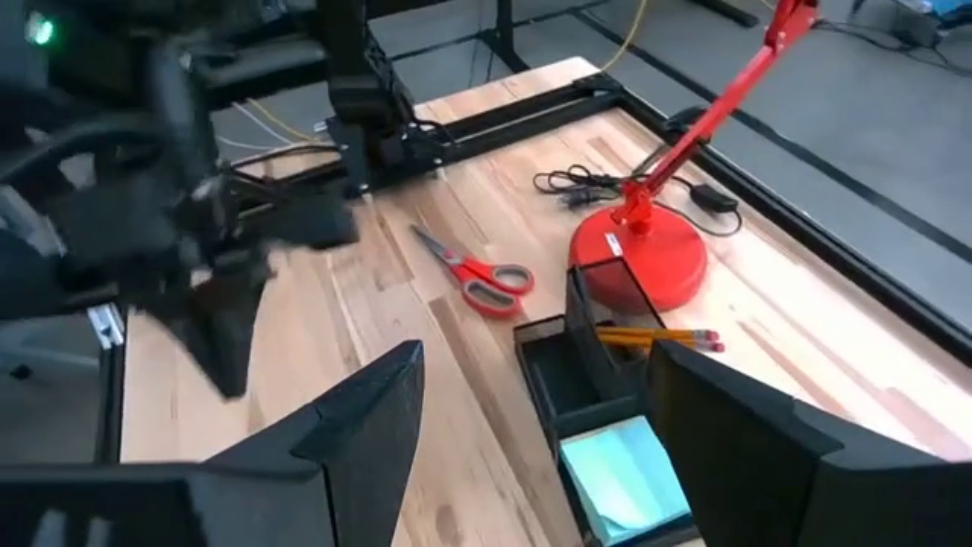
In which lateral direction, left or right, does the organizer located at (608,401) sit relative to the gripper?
Right, that's it.

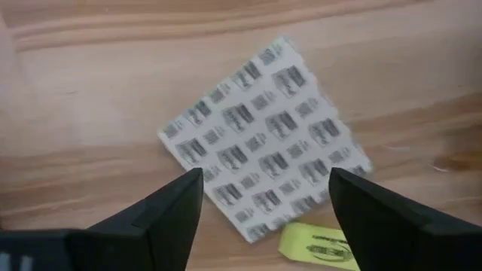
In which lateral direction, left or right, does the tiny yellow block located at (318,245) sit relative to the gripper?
Right, that's it.

